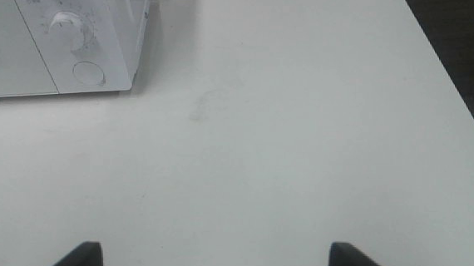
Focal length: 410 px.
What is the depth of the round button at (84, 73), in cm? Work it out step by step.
Actual size: about 3.6 cm
Edge pixels: (73, 73), (103, 73)
Apparent size = 103 - 73 = 30 px
Distance from the camera = focal length * actual size / apparent size = 410 * 3.6 / 30 = 49.2 cm
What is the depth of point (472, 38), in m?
1.775
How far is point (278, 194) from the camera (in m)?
0.426
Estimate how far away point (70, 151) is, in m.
0.484
